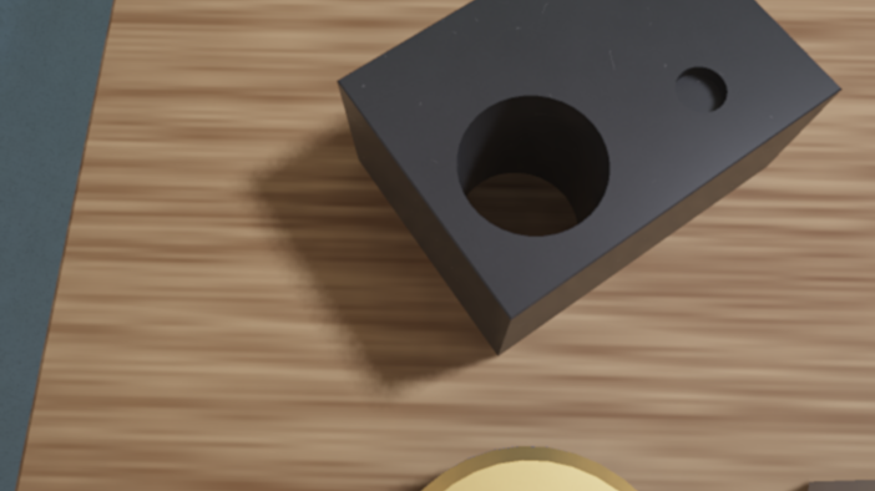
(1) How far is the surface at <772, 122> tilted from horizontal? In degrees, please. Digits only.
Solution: 0
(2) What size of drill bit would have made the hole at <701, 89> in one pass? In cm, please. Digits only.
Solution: 1.5
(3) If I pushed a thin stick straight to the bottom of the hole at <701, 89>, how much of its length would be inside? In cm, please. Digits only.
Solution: 0.5
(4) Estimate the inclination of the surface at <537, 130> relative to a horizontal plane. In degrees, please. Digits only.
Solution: 90
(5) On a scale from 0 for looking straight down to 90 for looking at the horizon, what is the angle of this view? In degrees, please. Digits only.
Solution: 17
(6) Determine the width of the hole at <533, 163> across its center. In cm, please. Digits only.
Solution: 4.2
